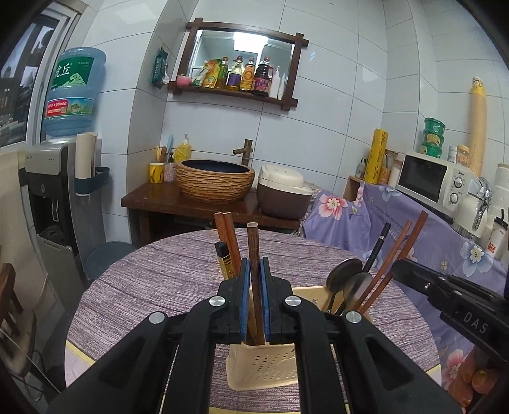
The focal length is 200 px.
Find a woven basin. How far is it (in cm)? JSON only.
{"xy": [215, 182], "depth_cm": 75.3}
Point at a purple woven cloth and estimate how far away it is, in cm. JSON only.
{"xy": [165, 274], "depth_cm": 37.6}
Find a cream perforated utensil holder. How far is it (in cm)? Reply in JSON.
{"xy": [270, 366], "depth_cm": 15.1}
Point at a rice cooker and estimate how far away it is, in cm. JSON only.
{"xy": [283, 194], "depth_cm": 73.9}
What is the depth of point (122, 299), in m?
0.28
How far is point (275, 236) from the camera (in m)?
0.63
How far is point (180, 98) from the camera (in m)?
0.96
